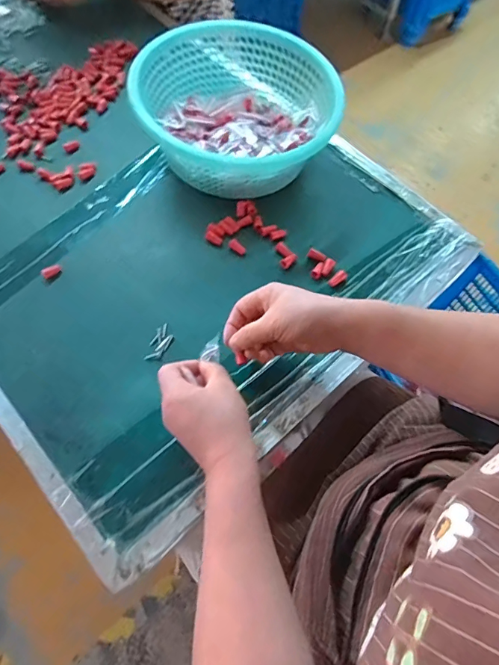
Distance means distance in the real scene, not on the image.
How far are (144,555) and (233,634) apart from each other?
0.543 feet

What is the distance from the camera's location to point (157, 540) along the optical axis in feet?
1.357

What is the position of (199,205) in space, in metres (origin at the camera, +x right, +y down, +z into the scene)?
(-0.070, -0.176, 0.589)

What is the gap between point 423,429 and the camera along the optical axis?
19.48 inches

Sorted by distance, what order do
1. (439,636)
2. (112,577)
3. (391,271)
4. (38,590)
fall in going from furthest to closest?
(38,590), (391,271), (112,577), (439,636)

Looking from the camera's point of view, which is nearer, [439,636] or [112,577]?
[439,636]

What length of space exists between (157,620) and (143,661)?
0.083 metres

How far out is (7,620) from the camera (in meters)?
1.022

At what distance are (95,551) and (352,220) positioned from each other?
522 millimetres

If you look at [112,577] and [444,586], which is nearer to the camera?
[444,586]

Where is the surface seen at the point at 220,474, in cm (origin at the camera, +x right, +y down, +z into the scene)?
(-2.3, 11.5, 34.5)

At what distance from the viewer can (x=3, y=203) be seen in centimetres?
59.5

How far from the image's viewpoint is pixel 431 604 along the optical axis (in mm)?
187

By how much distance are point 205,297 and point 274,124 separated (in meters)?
0.270

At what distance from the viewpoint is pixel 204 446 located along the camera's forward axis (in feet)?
1.226

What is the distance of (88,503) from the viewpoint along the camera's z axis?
42.6cm

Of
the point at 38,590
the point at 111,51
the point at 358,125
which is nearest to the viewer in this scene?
the point at 111,51

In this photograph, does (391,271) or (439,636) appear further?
(391,271)

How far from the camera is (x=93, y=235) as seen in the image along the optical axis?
574 mm

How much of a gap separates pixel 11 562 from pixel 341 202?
114.2 cm

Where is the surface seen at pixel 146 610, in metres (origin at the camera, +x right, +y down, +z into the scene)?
(-0.250, 0.671, 1.027)

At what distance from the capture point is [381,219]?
0.607 meters

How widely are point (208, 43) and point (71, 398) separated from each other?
0.531m
